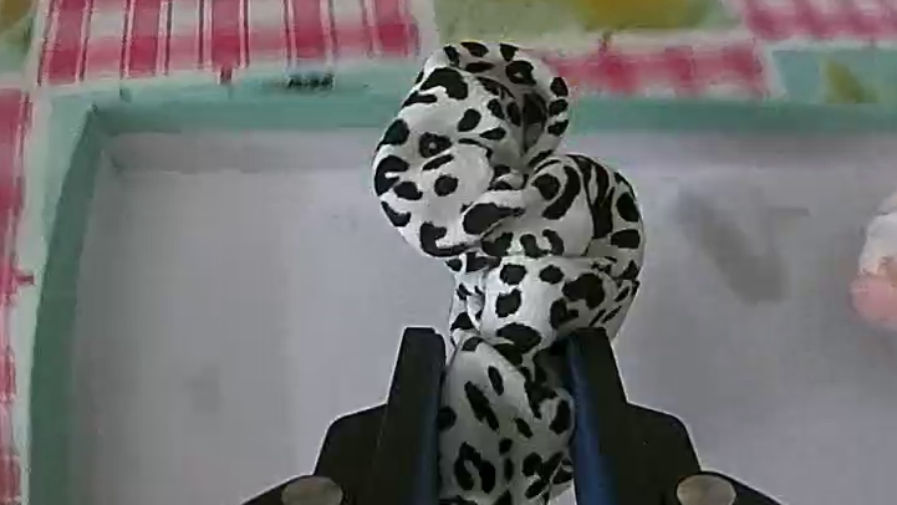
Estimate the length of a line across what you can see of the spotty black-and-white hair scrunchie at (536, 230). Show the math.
Actual size ≈ 7.3 cm
Opposite edges: (479, 43), (558, 490)
Size in pixels = √((558 - 479)² + (490 - 43)²) = 454 px
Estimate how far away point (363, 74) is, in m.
0.23
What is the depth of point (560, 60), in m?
0.25
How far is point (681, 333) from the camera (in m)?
0.20
